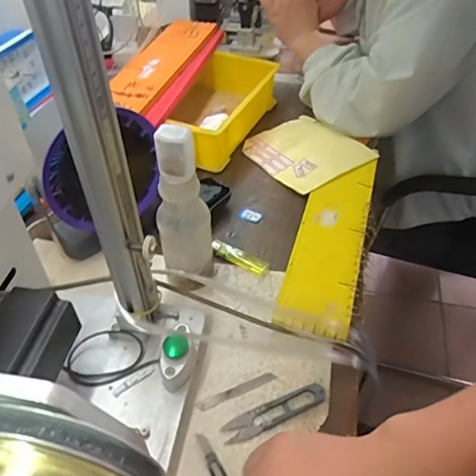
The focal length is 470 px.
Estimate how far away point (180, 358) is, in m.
0.422
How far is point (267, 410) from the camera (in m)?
0.431
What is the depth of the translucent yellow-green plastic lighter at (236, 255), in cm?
56.9
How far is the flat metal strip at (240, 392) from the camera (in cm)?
45.2
